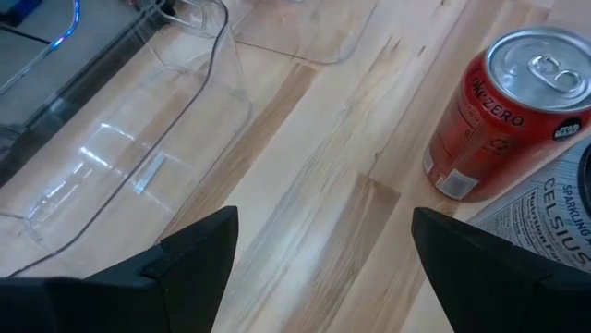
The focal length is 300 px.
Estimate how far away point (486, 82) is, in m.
0.152
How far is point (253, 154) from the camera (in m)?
0.292
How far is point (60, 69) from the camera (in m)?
0.345
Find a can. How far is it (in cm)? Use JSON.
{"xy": [518, 109], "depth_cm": 14.4}
